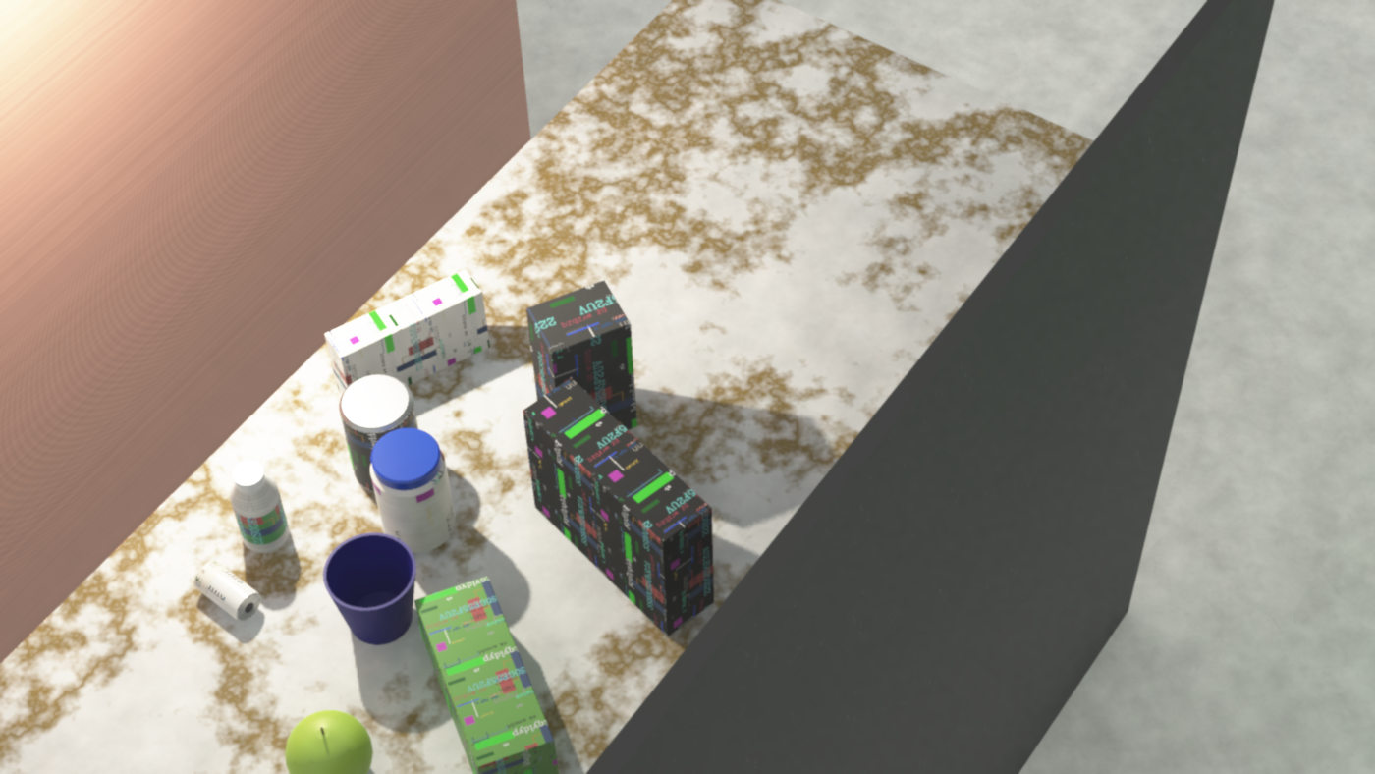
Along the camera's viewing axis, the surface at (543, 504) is 2.29 metres out.
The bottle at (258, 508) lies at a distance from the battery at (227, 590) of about 0.09 metres.
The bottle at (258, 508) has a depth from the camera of 2.23 metres.
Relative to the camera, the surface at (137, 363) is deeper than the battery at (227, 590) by 0.53 metres.
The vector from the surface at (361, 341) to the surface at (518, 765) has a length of 0.51 metres.
